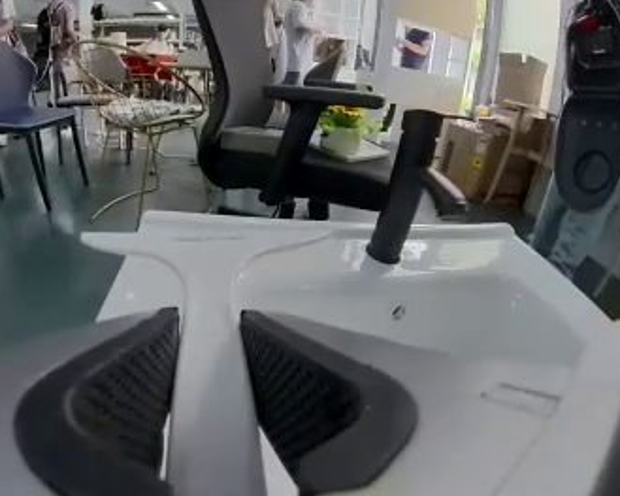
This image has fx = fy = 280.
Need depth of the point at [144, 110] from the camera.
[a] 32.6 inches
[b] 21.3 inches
a
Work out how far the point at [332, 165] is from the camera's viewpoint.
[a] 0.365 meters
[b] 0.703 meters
b
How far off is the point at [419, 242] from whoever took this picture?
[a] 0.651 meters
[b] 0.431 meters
b
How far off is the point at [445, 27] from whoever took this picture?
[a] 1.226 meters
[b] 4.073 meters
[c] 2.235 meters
c
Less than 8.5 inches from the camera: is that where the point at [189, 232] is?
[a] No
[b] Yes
a
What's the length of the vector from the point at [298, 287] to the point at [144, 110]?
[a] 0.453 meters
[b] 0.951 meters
b
